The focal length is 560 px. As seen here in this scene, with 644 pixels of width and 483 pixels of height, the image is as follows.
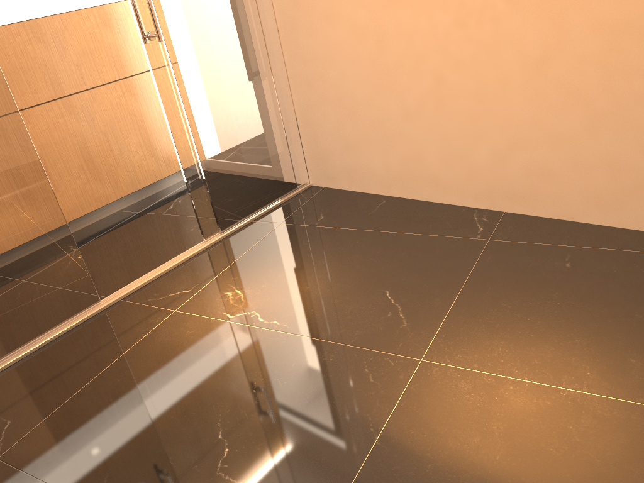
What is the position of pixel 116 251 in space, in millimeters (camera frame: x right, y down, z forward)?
(-1359, 68, 3680)

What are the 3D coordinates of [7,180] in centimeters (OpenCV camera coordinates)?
(-145, -28, 258)

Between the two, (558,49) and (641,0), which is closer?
(641,0)

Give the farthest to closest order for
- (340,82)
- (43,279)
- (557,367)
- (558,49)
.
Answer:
(340,82) > (43,279) > (558,49) > (557,367)

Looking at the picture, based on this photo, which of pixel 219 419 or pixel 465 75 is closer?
pixel 219 419

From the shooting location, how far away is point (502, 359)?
210 cm

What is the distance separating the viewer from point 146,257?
3.51 m

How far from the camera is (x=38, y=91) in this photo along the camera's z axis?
375cm

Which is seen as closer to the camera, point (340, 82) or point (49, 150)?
point (340, 82)

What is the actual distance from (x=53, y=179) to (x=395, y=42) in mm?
2532

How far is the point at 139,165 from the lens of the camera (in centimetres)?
441

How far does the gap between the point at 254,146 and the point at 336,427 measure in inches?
85.2

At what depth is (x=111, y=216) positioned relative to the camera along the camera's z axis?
14.1 feet

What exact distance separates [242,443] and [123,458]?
44cm

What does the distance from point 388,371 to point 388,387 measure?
0.09 metres

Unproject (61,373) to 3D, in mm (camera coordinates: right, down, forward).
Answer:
(-1190, 604, 2546)

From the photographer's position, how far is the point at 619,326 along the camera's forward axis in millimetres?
2138

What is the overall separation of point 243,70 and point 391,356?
2103mm

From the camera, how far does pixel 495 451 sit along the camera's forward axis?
1737 millimetres

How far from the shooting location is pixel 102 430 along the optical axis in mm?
2155

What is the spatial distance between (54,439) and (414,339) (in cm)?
147

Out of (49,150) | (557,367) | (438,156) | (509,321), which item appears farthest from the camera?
(49,150)

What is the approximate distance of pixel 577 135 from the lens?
2.71m
